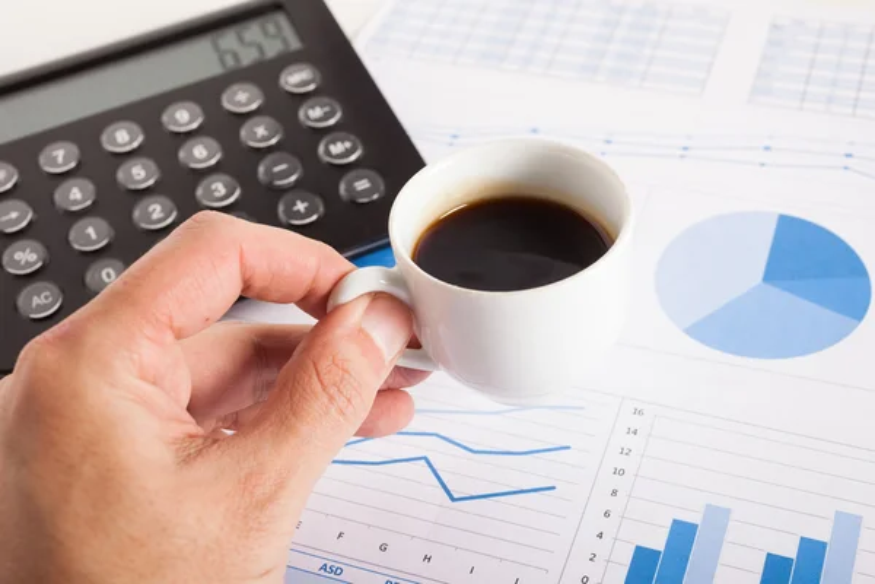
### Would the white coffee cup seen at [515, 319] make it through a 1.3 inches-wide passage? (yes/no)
no

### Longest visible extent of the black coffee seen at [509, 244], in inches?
about 2.1 inches

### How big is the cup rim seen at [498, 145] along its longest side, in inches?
about 2.5 inches

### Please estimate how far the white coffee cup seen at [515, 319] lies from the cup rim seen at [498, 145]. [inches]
about 2.4 inches

